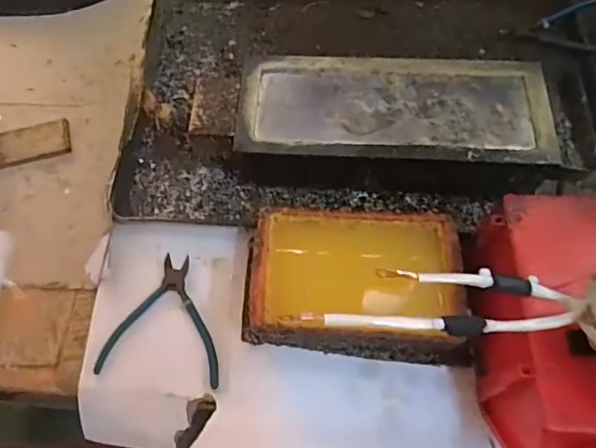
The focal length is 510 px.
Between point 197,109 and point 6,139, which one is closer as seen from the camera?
point 197,109

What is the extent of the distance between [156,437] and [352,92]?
424 millimetres

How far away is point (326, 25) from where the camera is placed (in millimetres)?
747

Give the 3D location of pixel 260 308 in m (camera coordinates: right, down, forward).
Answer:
(-0.037, 0.081, 0.491)

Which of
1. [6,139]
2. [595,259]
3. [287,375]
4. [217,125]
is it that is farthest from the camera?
[6,139]

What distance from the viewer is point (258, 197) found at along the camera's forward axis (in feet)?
2.017

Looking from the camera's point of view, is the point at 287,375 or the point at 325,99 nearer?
the point at 287,375

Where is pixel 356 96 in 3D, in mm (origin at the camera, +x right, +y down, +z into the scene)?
(66, -145, 588)

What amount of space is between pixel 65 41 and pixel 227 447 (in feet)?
2.031

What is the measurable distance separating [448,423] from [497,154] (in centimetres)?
27.5

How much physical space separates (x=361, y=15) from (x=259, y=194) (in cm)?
33.2

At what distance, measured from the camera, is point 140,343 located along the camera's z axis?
534mm

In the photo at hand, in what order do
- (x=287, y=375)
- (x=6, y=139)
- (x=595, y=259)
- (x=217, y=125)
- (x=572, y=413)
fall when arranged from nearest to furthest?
(x=572, y=413) → (x=595, y=259) → (x=287, y=375) → (x=217, y=125) → (x=6, y=139)

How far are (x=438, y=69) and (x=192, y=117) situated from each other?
0.294 meters

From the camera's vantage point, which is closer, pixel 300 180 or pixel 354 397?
pixel 354 397

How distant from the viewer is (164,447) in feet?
1.669

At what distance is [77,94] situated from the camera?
2.307ft

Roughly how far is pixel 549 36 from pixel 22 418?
833 mm

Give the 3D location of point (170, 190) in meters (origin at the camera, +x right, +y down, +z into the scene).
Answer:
(-0.155, -0.041, 0.618)

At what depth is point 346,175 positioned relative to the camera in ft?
2.002

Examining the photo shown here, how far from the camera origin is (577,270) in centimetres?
46.4

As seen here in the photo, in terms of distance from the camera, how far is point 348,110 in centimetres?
58.2

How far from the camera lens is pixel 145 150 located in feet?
2.121
